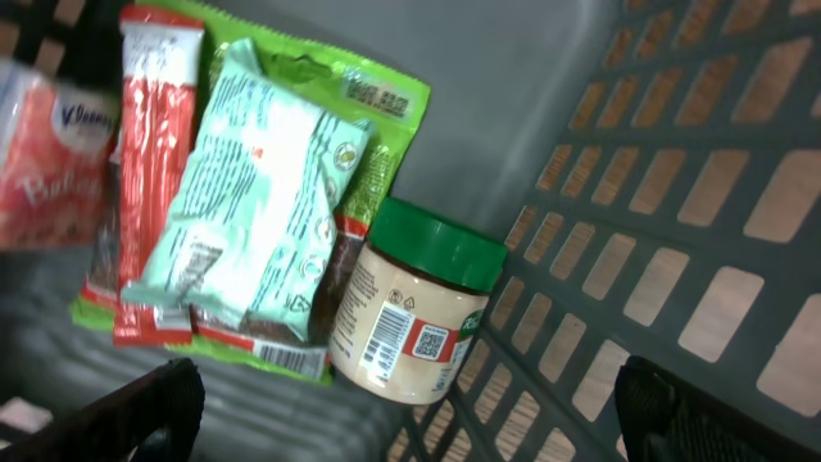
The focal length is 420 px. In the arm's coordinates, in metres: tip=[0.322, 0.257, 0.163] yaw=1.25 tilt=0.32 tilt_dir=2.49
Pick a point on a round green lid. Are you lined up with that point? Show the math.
Round green lid: pixel (426, 241)
Going straight down, the gripper lands at: (388, 280)
Error right in the picture ≈ 0.016 m
Error up in the picture ≈ 0.017 m
Picture right, in the arm's axes = (cos(yaw), sin(yaw)) = (cos(1.25), sin(1.25)) = (0.315, 0.949)
Picture up, in the arm's axes = (-sin(yaw), cos(yaw)) = (-0.949, 0.315)
Move = error right × picture right + error up × picture up = 0.016 × (0.315, 0.949) + 0.017 × (-0.949, 0.315) = (-0.011, 0.021) m
Goal = tip + move = (0.322, 0.257) + (-0.011, 0.021) = (0.311, 0.278) m
Distance to move = √((-0.011)² + 0.021²) = 0.024 m
Lined up (within 0.02 m)? 0.024 ≥ 0.02, so no
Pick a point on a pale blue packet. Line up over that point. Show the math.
Pale blue packet: pixel (237, 262)
Going straight down, the gripper lands at: (388, 280)
Error right in the picture ≈ -0.065 m
Error up in the picture ≈ 0.006 m
Picture right, in the arm's axes = (cos(yaw), sin(yaw)) = (cos(1.25), sin(1.25)) = (0.315, 0.949)
Picture up, in the arm's axes = (-sin(yaw), cos(yaw)) = (-0.949, 0.315)
Move = error right × picture right + error up × picture up = -0.065 × (0.315, 0.949) + 0.006 × (-0.949, 0.315) = (-0.026, -0.060) m
Goal = tip + move = (0.322, 0.257) + (-0.026, -0.060) = (0.296, 0.197) m
Distance to move = √((-0.026)² + (-0.060)²) = 0.065 m
Already lined up (within 0.02 m)? 0.065 ≥ 0.02, so no
